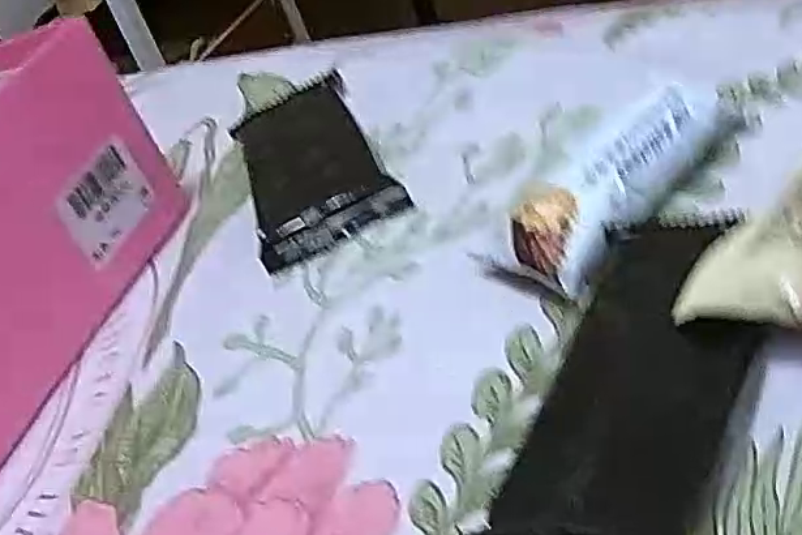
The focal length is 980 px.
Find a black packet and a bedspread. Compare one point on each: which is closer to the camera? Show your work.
Black packet: at (318, 187), depth ≈ 38.5 cm
Bedspread: at (341, 411), depth ≈ 30.5 cm
Compare the depths: 30.5 < 38.5
Closer to the camera: bedspread
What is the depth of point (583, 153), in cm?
31.9
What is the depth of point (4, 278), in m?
0.343
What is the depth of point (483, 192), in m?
0.367
